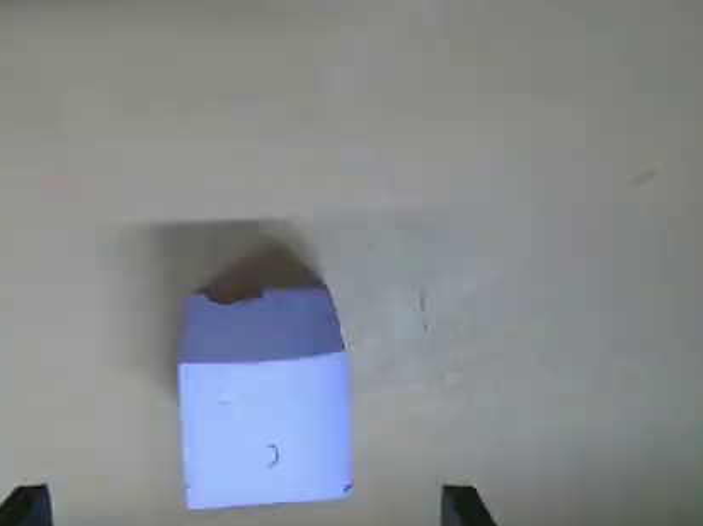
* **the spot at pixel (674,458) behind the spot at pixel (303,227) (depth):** 0.075 meters
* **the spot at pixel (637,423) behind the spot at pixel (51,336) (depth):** 0.068 meters
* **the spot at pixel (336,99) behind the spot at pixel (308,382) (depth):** 0.035 meters
